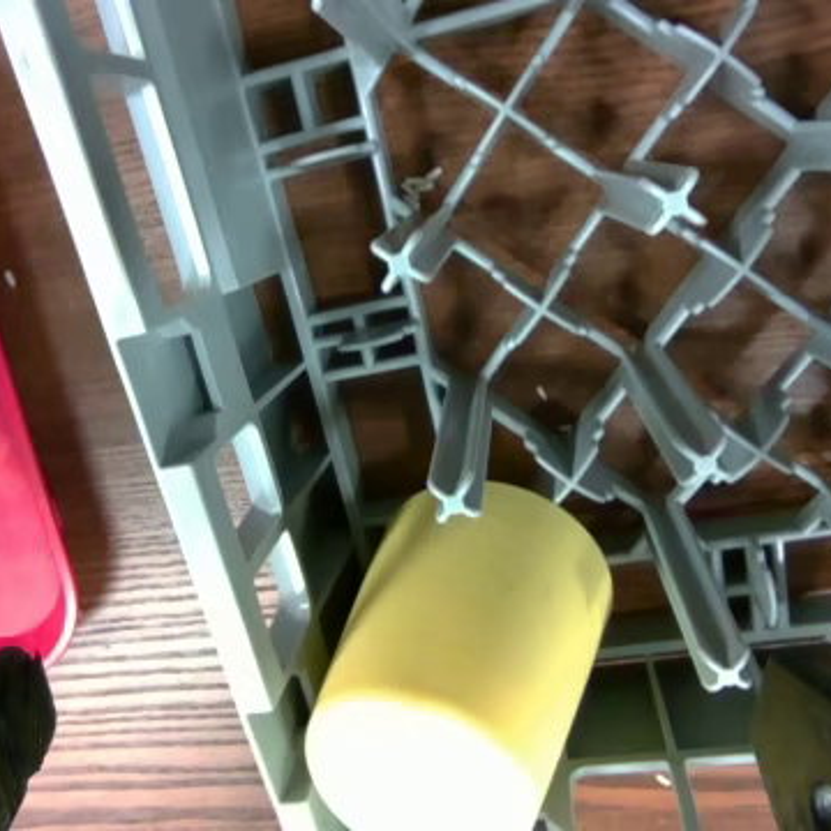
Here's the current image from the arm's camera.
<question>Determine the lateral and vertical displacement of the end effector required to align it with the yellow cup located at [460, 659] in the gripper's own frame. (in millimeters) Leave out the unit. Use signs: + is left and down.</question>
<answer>(-15, 55)</answer>
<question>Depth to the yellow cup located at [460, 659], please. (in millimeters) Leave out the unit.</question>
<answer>177</answer>
